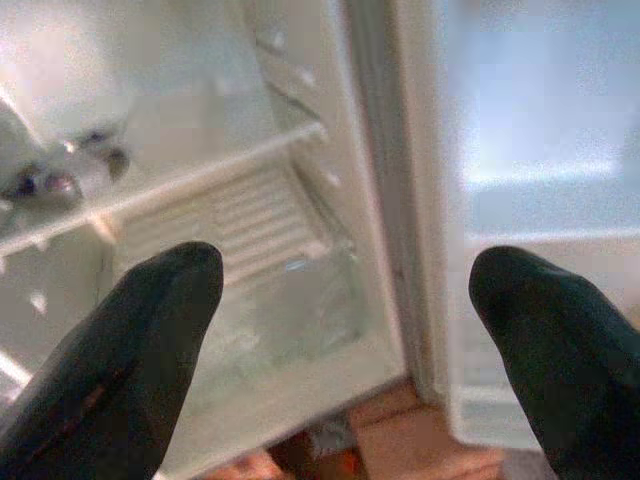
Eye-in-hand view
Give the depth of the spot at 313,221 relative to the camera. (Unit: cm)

It's 59.0 cm away.

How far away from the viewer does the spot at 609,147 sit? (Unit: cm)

Somewhere near 31.8 cm.

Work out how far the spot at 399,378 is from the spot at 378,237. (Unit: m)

roughly 0.313 m

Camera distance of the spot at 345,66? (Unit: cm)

Roughly 36.6 cm from the viewpoint.

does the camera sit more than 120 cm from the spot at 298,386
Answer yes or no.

no

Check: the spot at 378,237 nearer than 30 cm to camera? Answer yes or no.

no

